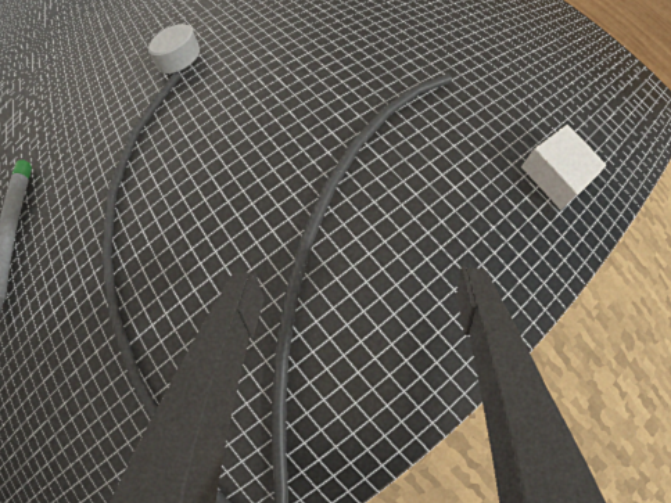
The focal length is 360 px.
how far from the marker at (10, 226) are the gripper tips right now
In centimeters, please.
25.3
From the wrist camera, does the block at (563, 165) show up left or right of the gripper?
right
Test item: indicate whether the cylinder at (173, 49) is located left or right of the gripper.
left
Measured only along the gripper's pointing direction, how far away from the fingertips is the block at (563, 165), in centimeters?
7.9
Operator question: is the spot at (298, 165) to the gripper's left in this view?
yep
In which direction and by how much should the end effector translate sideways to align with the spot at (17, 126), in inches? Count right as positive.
-12.7
